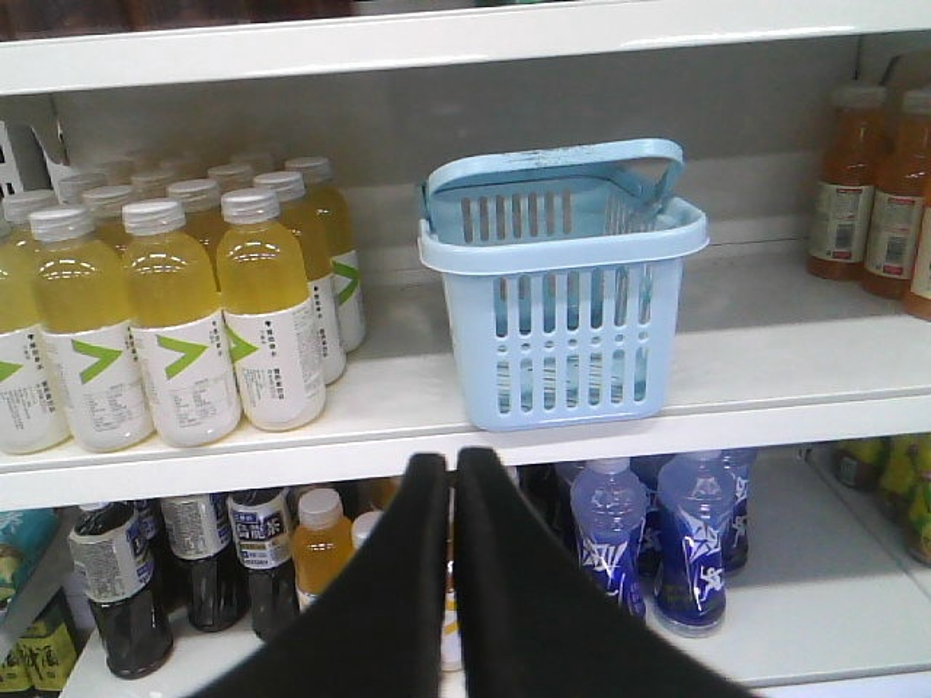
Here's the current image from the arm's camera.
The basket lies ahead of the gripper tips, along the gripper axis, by 34.2 cm.
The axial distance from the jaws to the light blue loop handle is 36.6 cm.
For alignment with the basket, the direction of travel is right.
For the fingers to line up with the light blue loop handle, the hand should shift 4.1 cm right.
